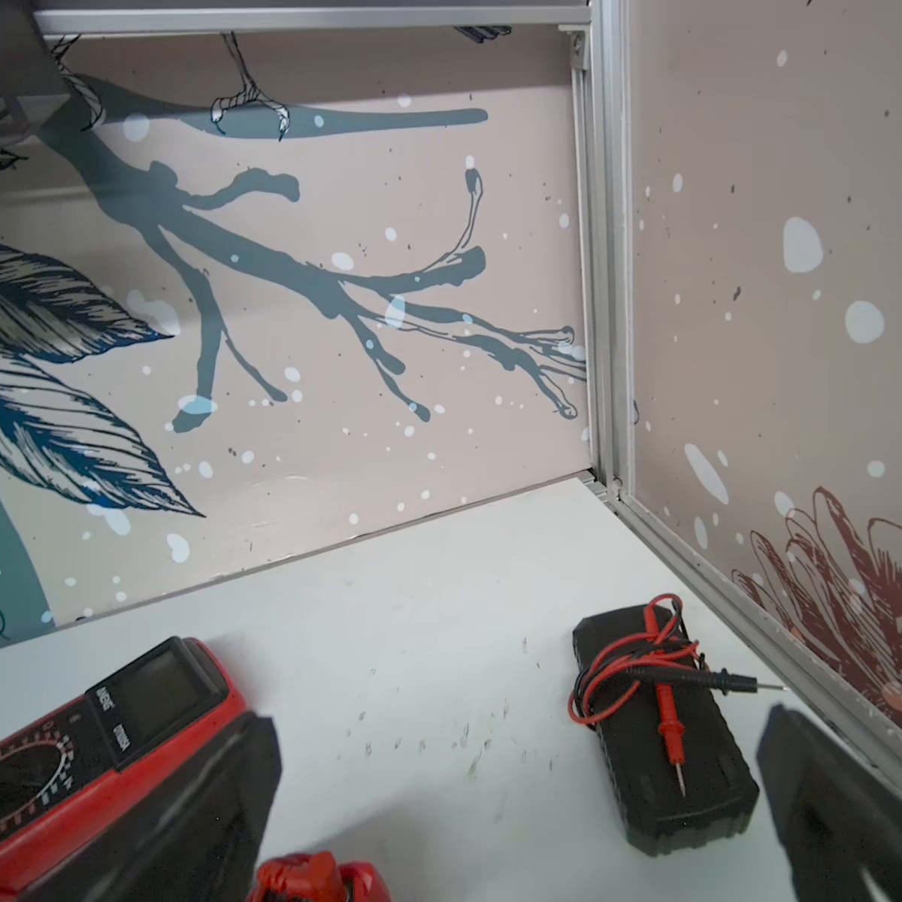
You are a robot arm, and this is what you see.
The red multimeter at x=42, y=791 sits 329 millimetres from the gripper's fingertips.
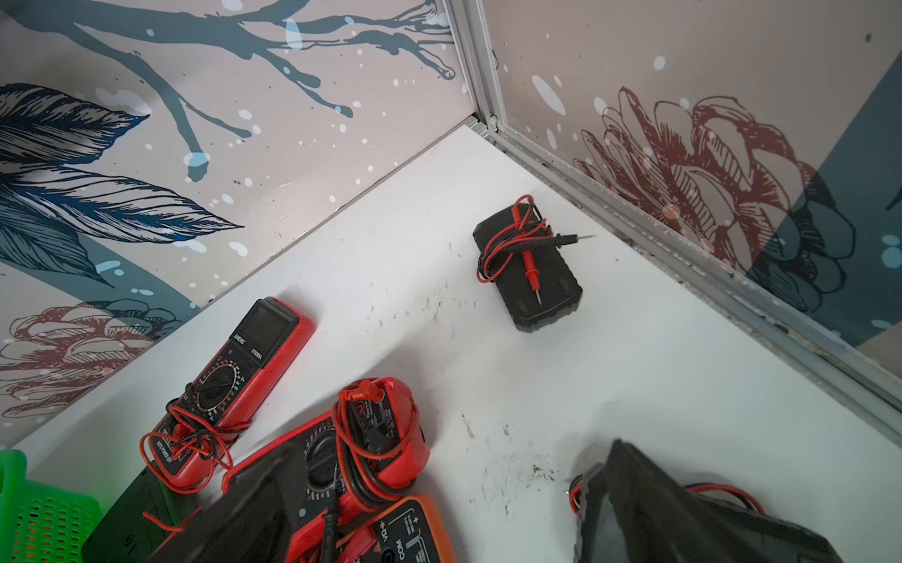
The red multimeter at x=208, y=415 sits 356 millimetres from the gripper's fingertips.
